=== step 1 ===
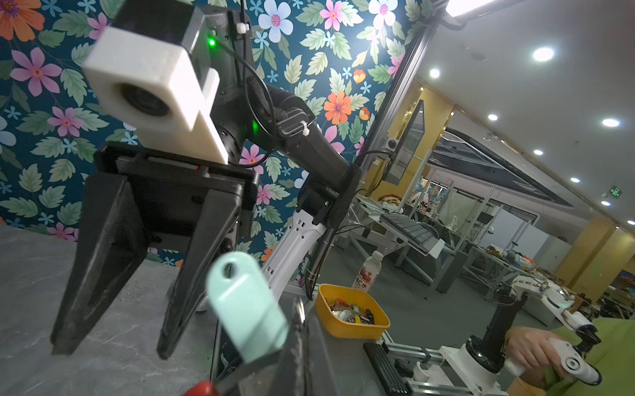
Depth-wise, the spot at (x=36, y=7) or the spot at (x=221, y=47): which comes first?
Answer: spot at (x=221, y=47)
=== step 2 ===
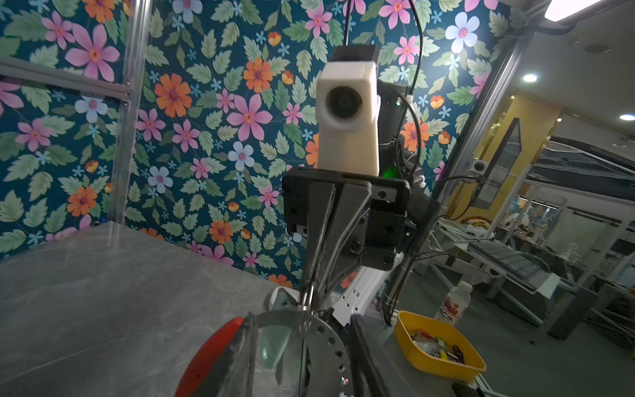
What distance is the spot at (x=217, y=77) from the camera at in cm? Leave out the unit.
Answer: 68.1
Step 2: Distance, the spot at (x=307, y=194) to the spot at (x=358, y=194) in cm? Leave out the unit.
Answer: 4.7
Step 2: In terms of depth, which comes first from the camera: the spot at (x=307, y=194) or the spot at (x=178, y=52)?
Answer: spot at (x=307, y=194)
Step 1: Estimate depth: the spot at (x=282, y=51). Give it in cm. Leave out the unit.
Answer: 62.9
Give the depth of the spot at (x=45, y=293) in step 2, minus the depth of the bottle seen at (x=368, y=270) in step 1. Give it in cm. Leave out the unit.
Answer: -47.0
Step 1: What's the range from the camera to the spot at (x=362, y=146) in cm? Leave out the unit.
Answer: 77.4
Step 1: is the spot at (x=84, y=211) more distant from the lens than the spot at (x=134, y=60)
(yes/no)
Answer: Yes
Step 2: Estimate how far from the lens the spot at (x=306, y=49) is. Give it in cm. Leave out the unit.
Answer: 64.4
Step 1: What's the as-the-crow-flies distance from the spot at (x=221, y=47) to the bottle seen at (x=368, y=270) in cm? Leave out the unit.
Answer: 88.5
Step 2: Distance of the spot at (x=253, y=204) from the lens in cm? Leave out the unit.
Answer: 77.4
